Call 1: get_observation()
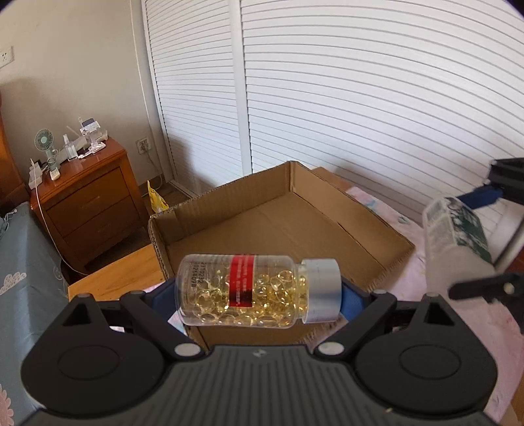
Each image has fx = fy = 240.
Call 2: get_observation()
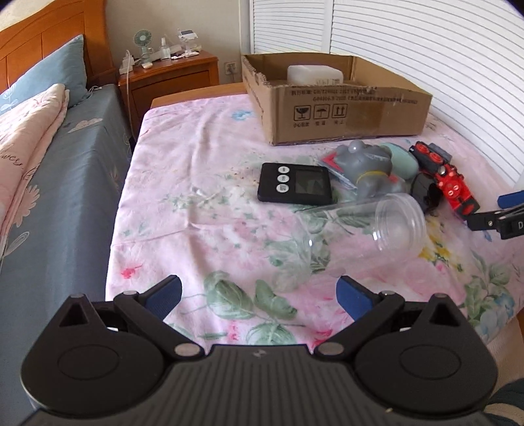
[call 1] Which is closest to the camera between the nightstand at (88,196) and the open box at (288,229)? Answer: The open box
